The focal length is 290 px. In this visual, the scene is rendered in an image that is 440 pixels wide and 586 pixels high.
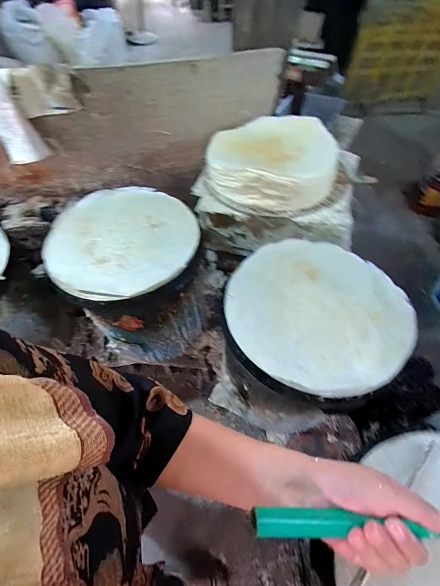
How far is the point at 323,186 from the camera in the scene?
835mm

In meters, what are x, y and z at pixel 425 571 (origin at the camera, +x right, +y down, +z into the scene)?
(0.287, 0.389, 0.406)

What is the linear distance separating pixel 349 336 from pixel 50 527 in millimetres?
555

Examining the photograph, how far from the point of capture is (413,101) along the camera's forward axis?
1.84 meters

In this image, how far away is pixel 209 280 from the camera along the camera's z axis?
121.1 centimetres

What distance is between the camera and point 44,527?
0.582ft

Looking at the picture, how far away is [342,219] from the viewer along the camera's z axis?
0.80 metres

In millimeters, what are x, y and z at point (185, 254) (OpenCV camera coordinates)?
(-86, -95, 722)

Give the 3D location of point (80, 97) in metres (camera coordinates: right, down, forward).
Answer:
(-0.405, -0.568, 0.845)

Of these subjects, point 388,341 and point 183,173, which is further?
point 183,173

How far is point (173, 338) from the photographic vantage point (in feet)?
3.05

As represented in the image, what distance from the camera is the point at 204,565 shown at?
3.491 ft

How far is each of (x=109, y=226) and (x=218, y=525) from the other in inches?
46.02

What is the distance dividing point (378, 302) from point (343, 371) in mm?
177

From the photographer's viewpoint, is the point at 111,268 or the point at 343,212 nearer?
the point at 111,268

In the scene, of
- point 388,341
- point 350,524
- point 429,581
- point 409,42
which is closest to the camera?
point 350,524

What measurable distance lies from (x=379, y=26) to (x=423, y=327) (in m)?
1.55

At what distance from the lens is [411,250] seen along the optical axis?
5.576 ft

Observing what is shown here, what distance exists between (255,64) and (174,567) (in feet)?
5.34

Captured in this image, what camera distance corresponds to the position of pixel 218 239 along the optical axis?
40.08 inches

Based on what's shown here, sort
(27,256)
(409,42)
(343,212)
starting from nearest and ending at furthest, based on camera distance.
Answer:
(343,212) < (27,256) < (409,42)

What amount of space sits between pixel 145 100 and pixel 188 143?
21.7 cm

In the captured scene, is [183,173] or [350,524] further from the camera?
[183,173]
